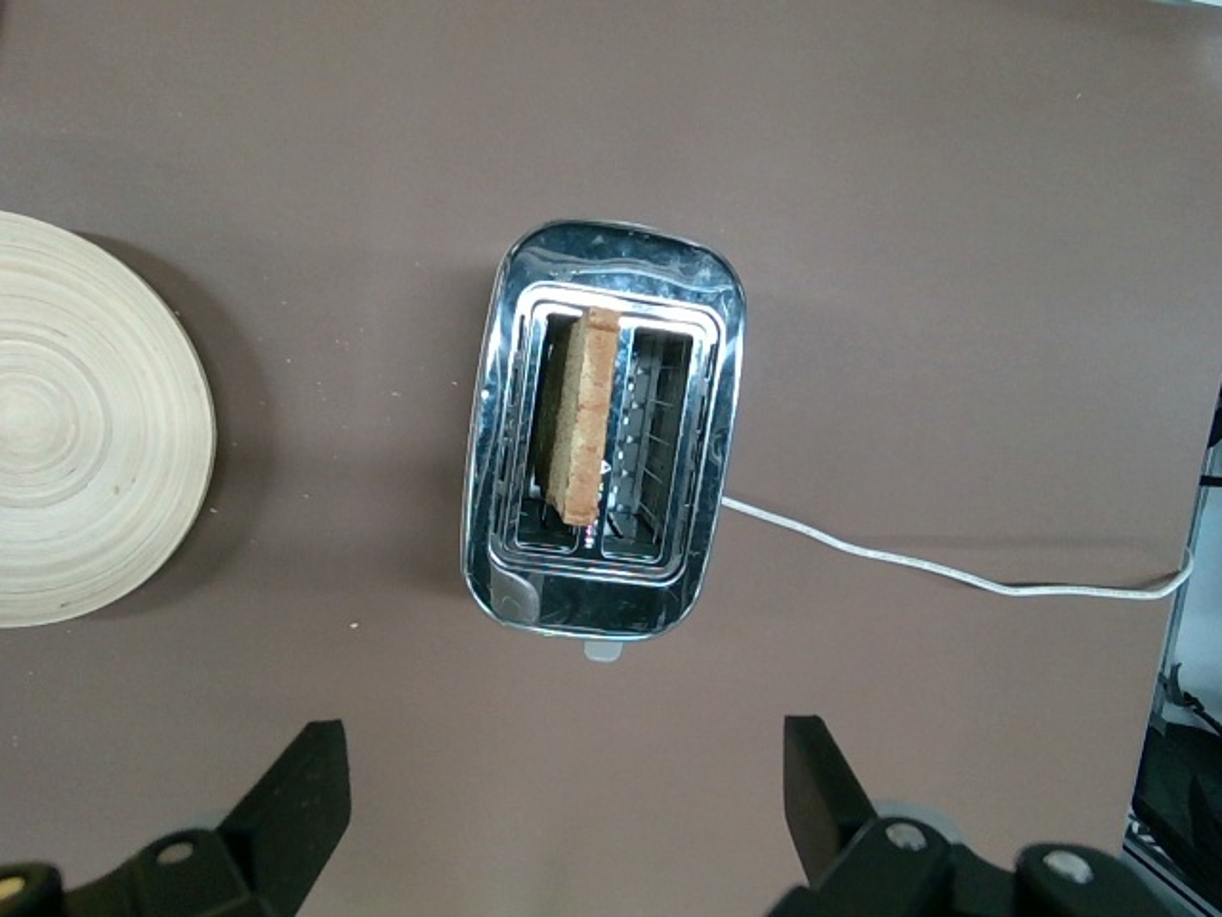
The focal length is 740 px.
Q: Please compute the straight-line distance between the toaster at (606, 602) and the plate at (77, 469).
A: 43.3 cm
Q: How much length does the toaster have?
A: 24.7 cm
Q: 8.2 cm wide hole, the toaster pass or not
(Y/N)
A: N
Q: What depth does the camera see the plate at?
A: 56.5 cm
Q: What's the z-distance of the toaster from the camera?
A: 44.8 cm
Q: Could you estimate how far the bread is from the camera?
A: 39.2 cm
